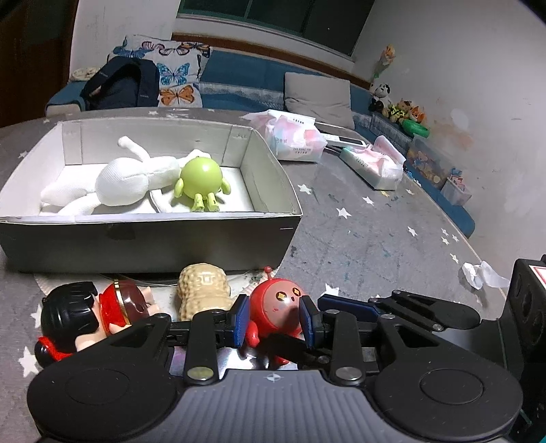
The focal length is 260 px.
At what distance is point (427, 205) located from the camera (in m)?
0.513

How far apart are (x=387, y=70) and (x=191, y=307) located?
9.241 feet

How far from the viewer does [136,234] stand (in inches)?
6.45

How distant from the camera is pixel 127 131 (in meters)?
0.265

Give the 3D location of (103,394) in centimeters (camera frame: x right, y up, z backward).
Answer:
(-4.2, -3.8, -4.3)

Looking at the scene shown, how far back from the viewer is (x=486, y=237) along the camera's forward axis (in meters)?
1.477

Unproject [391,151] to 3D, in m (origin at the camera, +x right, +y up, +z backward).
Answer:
(0.244, 0.187, -0.473)

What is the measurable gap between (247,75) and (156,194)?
1.753m

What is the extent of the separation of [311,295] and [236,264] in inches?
3.11

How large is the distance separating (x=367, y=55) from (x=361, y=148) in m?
2.616

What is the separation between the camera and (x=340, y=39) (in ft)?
7.035

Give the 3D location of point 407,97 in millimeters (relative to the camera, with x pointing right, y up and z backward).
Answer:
(1246, 1347, -1879)

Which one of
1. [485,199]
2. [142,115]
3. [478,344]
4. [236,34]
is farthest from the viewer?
[236,34]

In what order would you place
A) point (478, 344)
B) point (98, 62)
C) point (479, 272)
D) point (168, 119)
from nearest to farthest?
point (478, 344), point (168, 119), point (479, 272), point (98, 62)

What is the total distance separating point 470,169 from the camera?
4.995 feet

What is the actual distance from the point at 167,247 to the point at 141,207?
0.100 metres

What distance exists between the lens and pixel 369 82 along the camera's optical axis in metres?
2.219

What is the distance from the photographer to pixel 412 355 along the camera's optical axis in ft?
0.206

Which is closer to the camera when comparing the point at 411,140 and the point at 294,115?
the point at 294,115

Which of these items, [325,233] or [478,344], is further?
[325,233]

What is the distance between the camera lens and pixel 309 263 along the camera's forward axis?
27.5cm

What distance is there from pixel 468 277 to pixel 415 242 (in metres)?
0.126

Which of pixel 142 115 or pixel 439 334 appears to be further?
pixel 142 115
